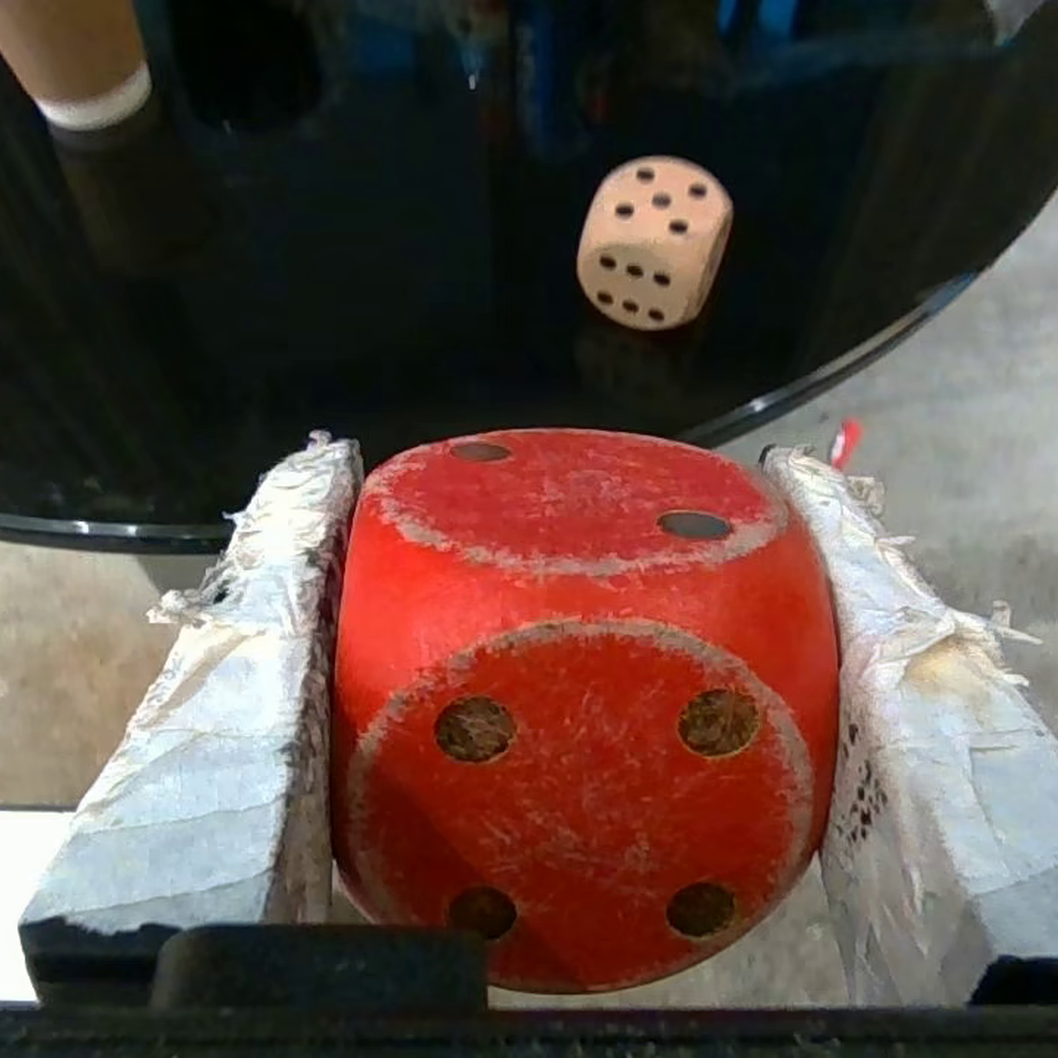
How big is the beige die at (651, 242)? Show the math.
Actual span: about 6.7 cm
Opposite edges: (624, 325), (680, 159)
Span in the image = sqrt((680 - 624)^2 + (325 - 159)^2) = 175 px
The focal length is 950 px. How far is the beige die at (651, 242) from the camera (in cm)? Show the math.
Depth = focal length * actual span / span in the image = 950 * 6.7 / 175 = 36.4 cm
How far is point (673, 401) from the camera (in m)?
0.382
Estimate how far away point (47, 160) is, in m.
0.470
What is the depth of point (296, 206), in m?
0.446
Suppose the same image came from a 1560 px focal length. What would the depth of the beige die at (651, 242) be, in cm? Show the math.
Depth = focal length * actual span / span in the image = 1560 * 6.7 / 175 = 59.7 cm
